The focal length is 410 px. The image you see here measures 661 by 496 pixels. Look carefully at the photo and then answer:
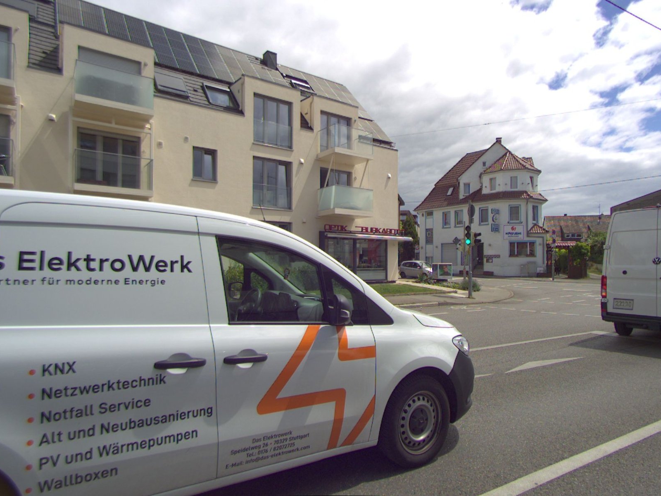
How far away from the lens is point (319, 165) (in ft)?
67.2

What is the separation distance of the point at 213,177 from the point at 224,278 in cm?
1592

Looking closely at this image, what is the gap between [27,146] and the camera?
1356cm

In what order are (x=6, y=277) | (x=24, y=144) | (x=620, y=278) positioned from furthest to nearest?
(x=24, y=144)
(x=620, y=278)
(x=6, y=277)

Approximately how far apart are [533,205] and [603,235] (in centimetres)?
3596

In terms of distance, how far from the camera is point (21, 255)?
184 cm

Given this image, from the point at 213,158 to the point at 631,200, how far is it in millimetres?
44310

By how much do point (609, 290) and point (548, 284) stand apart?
707 inches

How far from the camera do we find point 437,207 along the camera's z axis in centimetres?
4624

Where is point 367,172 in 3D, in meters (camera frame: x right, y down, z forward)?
(2.00, -3.94, 22.01)

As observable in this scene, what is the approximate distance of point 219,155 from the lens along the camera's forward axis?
681 inches

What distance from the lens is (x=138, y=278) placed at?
210 centimetres

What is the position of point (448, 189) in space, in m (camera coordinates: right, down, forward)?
(14.06, -6.75, 48.16)

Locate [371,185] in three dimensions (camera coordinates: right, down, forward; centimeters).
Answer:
(225, -329, 2227)

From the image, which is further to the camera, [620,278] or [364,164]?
[364,164]

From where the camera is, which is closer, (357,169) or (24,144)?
(24,144)

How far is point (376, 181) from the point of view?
2246 cm

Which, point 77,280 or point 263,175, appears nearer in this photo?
point 77,280

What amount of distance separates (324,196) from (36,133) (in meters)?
11.2

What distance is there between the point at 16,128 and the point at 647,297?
17360 mm

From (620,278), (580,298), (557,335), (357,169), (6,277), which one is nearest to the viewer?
(6,277)

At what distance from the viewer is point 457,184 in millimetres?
44970

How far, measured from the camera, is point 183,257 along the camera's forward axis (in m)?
2.26
